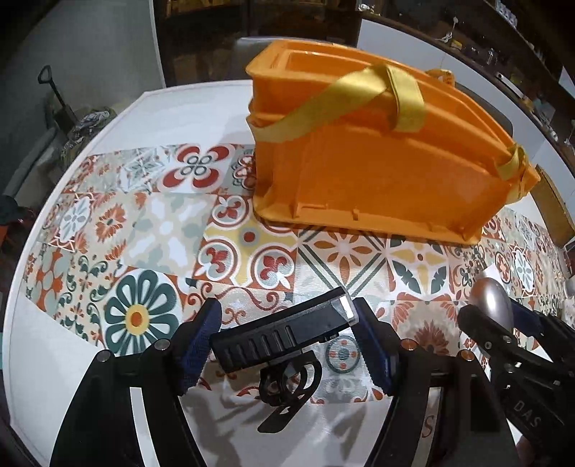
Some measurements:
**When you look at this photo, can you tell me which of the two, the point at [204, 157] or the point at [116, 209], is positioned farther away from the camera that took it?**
The point at [204, 157], by depth.

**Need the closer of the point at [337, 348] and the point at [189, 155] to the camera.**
The point at [337, 348] is closer to the camera.

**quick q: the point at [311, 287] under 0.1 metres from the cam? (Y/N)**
N

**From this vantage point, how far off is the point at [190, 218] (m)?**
The point at [190, 218] sits about 0.218 metres away.

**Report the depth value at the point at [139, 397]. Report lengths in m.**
0.126 metres, roughly.

